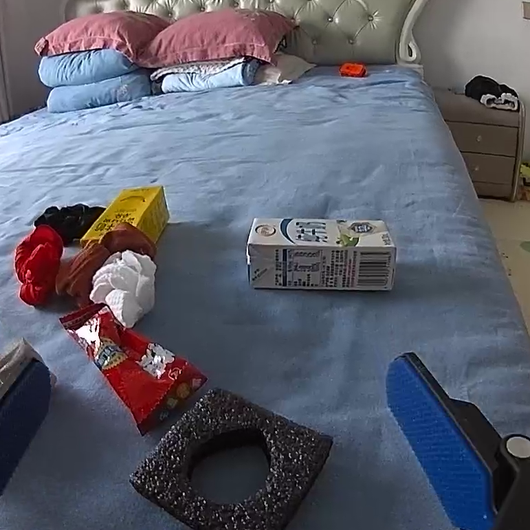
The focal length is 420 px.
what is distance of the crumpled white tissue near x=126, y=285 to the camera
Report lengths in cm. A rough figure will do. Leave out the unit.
28
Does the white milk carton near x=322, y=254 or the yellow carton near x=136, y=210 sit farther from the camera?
yellow carton
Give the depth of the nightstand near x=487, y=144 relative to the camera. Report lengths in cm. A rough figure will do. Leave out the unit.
147
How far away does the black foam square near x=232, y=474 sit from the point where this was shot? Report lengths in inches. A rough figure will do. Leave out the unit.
7
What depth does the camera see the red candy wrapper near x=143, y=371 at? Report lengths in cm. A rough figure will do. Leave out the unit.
22
